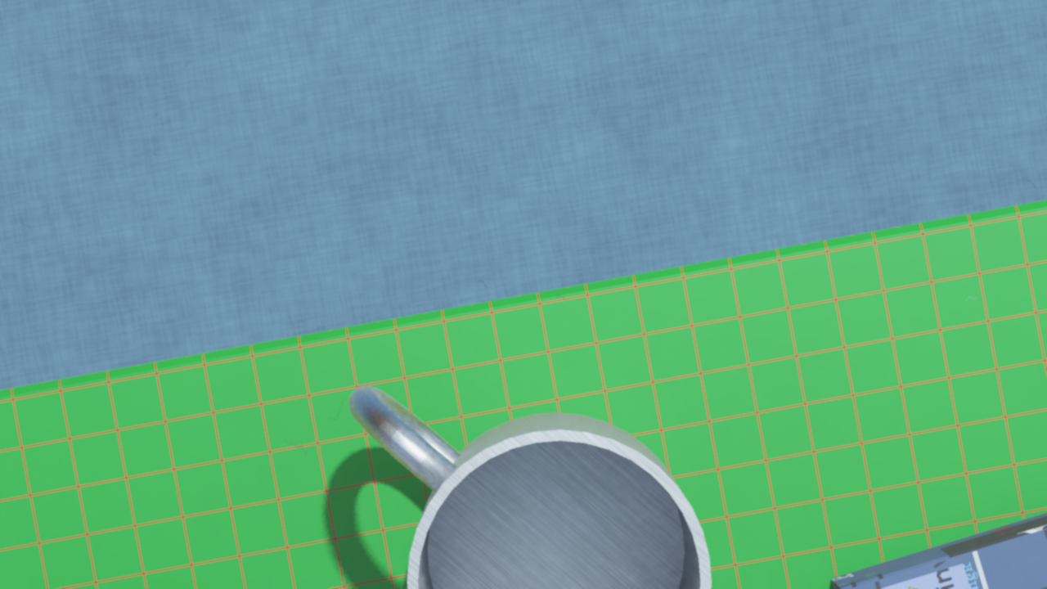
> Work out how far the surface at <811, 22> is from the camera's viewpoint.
2.12 m
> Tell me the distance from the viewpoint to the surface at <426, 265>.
2.12 m
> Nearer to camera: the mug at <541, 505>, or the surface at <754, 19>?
the mug at <541, 505>
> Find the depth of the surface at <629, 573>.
1.20 m
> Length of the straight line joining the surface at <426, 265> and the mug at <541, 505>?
0.93 m
